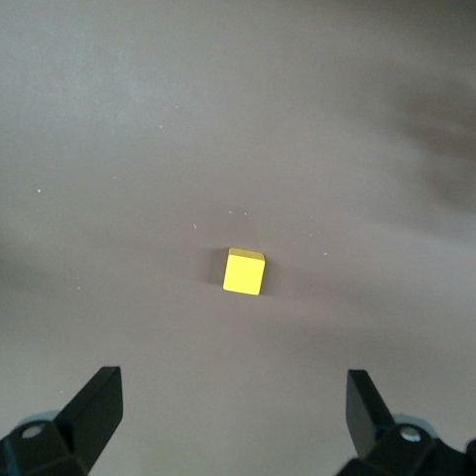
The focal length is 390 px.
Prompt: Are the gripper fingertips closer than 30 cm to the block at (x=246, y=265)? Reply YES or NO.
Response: NO.

